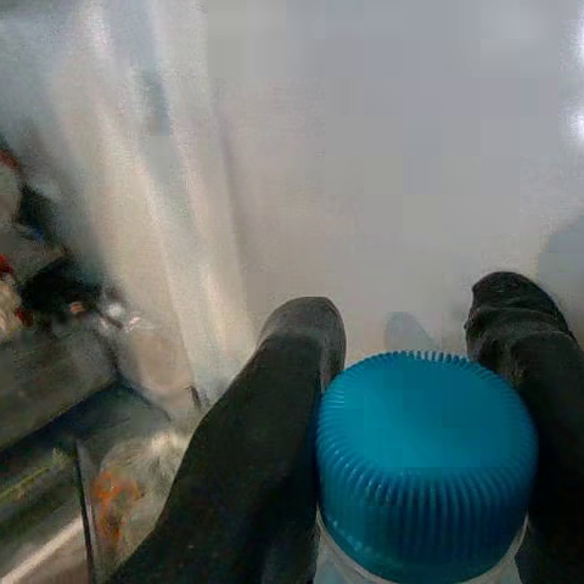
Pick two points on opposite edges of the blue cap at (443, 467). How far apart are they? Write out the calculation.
Actual size ≈ 2.7 cm
Opposite edges: (318, 467), (535, 467)
Size in pixels = 535 - 318 = 217 px
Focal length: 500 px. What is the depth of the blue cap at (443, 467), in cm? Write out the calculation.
Distance = focal length * actual size / size in pixels = 500 * 2.7 / 217 = 6.2 cm
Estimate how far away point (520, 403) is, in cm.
6.8
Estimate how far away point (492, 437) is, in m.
0.06
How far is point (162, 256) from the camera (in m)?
0.40
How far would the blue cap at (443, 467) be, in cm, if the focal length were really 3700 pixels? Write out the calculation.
Distance = focal length * actual size / size in pixels = 3700 * 2.7 / 217 = 46.0 cm
